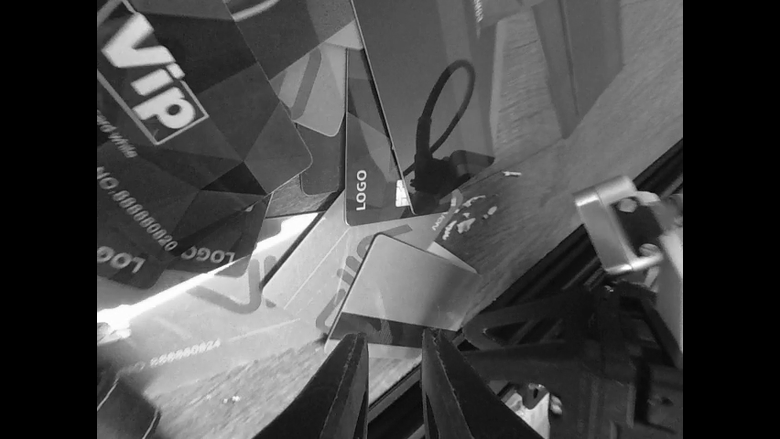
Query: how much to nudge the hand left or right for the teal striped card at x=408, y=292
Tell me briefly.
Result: Something like 0.006 metres right.
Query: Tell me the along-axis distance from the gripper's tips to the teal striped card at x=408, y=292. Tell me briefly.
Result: 0.067 metres forward.
